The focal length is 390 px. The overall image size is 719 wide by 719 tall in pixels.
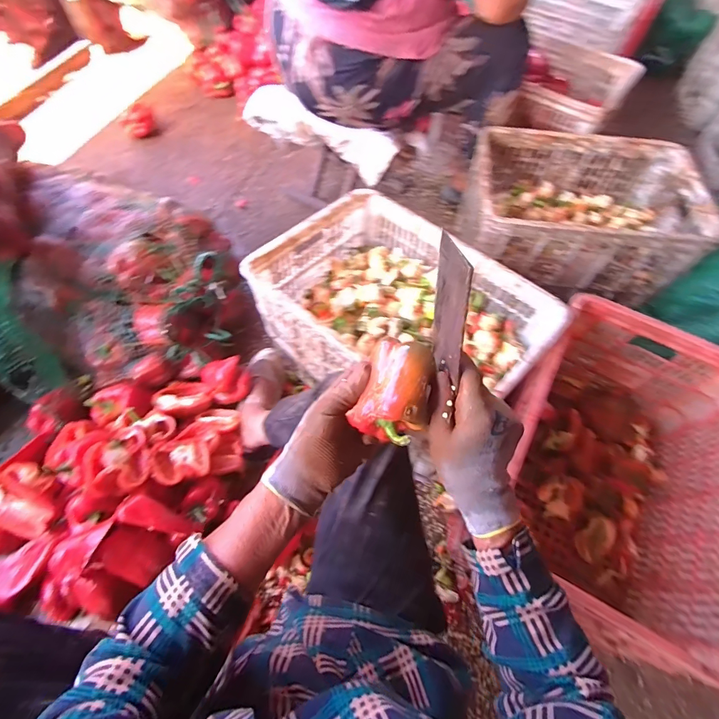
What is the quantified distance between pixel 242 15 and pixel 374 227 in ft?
4.48

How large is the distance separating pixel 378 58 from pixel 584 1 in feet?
4.62

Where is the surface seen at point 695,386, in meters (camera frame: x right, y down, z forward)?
(0.667, 0.054, 0.771)

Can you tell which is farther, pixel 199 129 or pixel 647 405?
pixel 199 129

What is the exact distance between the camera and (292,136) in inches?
42.98

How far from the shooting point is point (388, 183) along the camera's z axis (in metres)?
1.30

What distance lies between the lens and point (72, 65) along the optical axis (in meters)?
1.62

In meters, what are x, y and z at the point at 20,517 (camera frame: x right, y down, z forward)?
(-0.606, 0.283, 0.695)

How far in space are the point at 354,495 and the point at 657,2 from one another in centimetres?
235.6

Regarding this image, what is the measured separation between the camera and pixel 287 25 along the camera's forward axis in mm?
854

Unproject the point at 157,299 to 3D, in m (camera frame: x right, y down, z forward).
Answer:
(-0.458, -0.136, 0.880)

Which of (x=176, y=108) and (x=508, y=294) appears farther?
(x=176, y=108)

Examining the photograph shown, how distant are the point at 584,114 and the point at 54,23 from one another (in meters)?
2.12

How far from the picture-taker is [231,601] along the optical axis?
1.091ft

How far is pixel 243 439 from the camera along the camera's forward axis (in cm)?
81.4

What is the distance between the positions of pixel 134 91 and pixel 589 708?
8.029 feet

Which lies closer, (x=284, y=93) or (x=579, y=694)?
(x=579, y=694)

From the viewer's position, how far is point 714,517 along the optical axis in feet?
2.15

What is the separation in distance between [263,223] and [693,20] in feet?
7.13

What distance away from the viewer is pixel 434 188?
4.504 feet

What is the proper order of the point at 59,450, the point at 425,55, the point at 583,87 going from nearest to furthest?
the point at 59,450 < the point at 425,55 < the point at 583,87

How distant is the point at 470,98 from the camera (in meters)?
1.00

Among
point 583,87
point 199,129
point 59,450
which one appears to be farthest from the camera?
point 199,129
